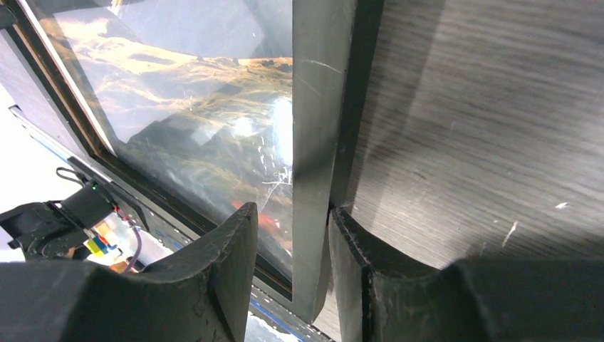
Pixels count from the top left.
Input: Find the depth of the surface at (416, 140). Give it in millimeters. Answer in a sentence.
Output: The range from the camera to the surface at (416, 140) is 126mm.
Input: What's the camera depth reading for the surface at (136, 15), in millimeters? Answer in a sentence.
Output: The photo places the surface at (136, 15) at a depth of 177mm.
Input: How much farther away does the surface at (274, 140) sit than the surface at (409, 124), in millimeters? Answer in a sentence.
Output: Seen from the camera, the surface at (274, 140) lies further off than the surface at (409, 124) by about 50mm.
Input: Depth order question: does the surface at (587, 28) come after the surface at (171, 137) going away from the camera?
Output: no
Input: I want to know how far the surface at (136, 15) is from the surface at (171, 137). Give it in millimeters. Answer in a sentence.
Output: Taking depth into account, the surface at (136, 15) and the surface at (171, 137) are 97mm apart.
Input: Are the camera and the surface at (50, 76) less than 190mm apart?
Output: no
